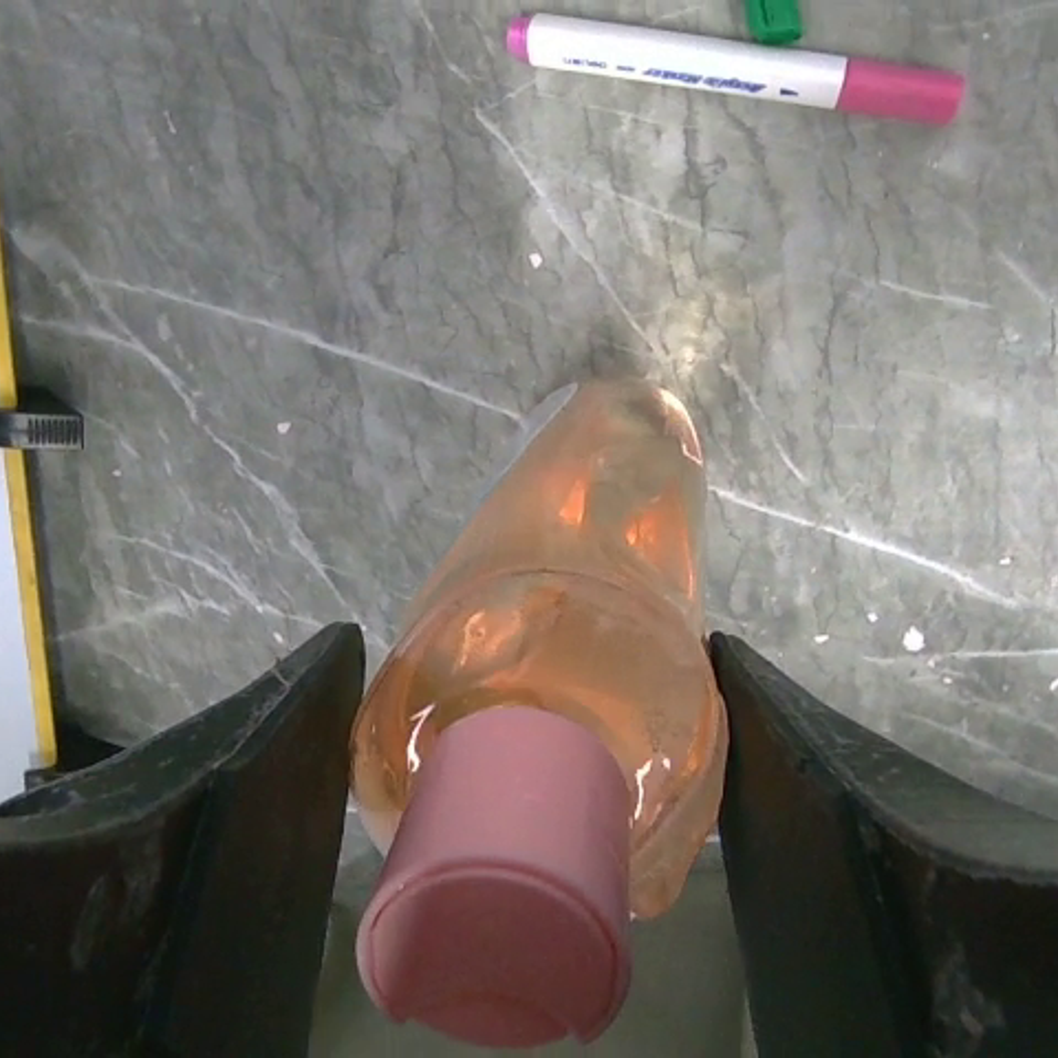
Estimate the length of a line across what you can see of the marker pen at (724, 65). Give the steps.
Real size: about 12.3 cm
Opposite edges: (507, 34), (963, 101)
Apparent size = sqrt((963 - 507)^2 + (101 - 34)^2) = 461 px
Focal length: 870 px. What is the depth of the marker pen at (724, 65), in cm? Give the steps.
Distance from the camera = focal length * real size / apparent size = 870 * 12.3 / 461 = 23.2 cm
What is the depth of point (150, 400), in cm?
31.4
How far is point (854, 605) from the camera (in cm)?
28.2
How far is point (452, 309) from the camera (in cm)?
27.8
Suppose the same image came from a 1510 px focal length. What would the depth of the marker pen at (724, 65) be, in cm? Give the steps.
Distance from the camera = focal length * real size / apparent size = 1510 * 12.3 / 461 = 40.3 cm
